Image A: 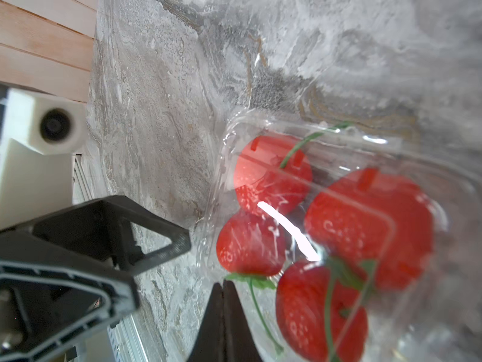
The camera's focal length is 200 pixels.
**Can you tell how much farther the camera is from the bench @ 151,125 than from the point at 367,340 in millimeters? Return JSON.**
{"answer_mm": 130}

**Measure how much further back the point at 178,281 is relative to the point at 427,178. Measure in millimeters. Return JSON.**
{"answer_mm": 120}

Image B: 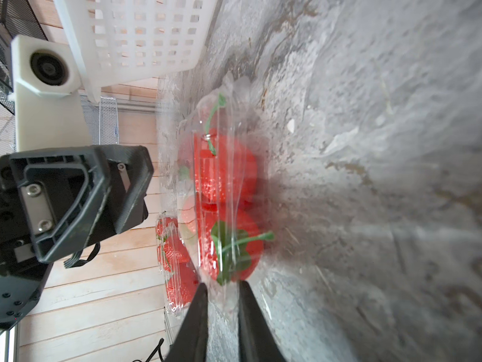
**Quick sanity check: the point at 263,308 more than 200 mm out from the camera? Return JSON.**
{"answer": false}

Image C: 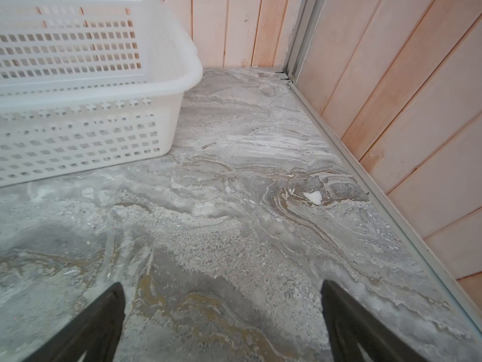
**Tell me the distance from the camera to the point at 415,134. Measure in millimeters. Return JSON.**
{"answer_mm": 289}

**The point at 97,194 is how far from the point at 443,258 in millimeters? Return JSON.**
{"answer_mm": 416}

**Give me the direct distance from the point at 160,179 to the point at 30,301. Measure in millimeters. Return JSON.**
{"answer_mm": 143}

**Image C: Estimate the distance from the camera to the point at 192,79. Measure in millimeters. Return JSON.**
{"answer_mm": 172}

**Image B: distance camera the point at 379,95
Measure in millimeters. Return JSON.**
{"answer_mm": 65}

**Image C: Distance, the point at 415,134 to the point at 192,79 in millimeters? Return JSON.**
{"answer_mm": 300}

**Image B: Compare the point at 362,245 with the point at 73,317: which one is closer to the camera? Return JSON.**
{"answer": "point at 362,245"}

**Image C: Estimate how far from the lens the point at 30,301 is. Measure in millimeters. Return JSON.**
{"answer_mm": 147}

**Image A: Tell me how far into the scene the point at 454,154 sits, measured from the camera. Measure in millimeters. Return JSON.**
{"answer_mm": 82}

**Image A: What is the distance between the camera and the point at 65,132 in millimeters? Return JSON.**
{"answer_mm": 111}

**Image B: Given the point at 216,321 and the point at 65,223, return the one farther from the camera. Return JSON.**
{"answer": "point at 216,321"}

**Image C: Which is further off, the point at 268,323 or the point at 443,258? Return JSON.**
{"answer": "point at 443,258"}

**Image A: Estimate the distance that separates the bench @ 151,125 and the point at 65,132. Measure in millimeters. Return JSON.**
{"answer_mm": 126}

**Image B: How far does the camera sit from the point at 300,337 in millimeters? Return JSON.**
{"answer_mm": 100}

